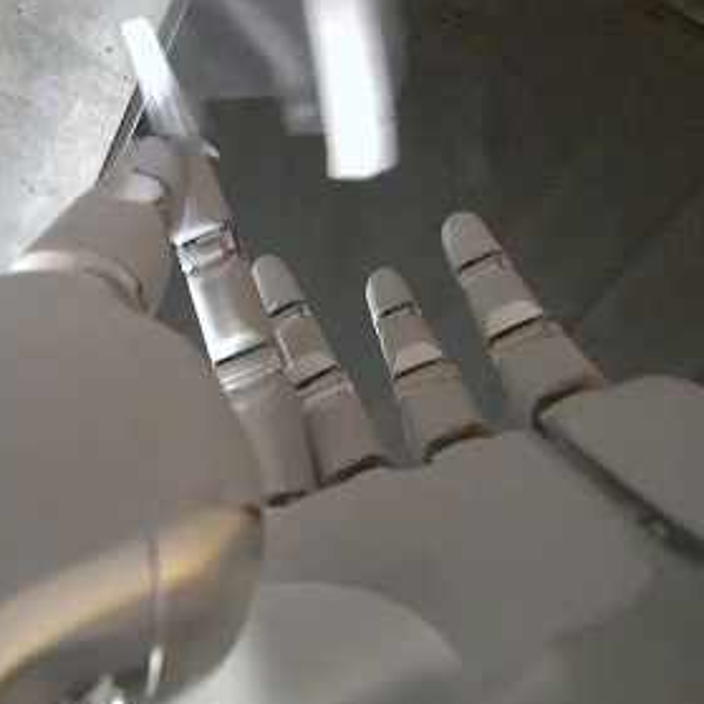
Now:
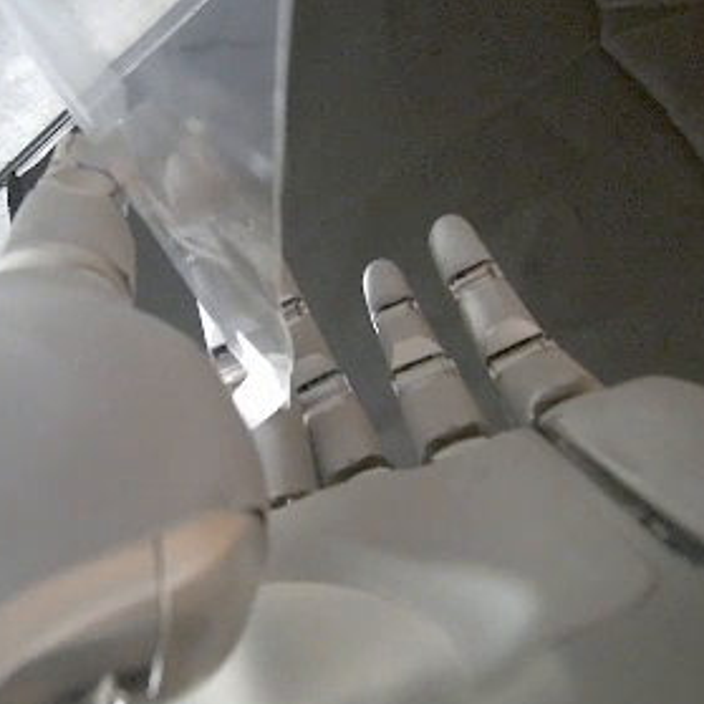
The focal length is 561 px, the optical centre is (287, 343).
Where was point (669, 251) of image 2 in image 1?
[611, 57]
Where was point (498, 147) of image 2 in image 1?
[427, 56]
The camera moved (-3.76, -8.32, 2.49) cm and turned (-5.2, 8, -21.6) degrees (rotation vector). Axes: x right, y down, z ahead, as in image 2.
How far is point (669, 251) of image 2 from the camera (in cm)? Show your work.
In image 1: (611, 57)
Lens distortion: small, but non-square pixels can throw off triangulation
Depth by eye ~ 43.2 cm
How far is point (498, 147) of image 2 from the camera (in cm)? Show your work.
In image 1: (427, 56)
Lens distortion: small, but non-square pixels can throw off triangulation
Depth by eye ~ 50.9 cm
